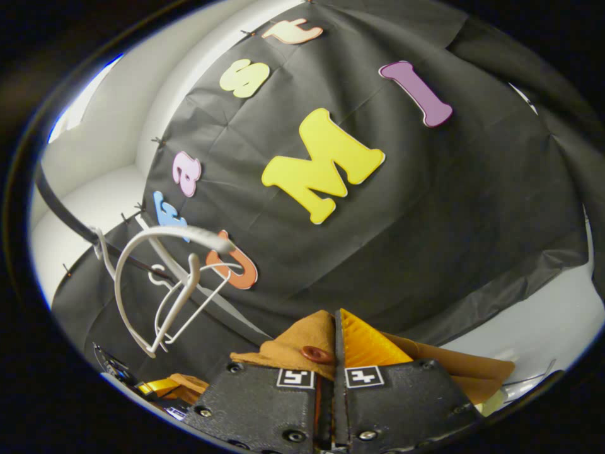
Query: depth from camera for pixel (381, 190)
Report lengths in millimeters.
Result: 553
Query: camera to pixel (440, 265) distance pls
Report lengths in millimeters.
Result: 608
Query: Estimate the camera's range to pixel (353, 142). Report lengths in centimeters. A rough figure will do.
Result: 52
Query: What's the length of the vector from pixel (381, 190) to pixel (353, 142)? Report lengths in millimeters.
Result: 180
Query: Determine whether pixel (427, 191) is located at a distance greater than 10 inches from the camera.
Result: Yep.
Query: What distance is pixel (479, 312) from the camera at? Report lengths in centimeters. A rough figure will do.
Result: 63
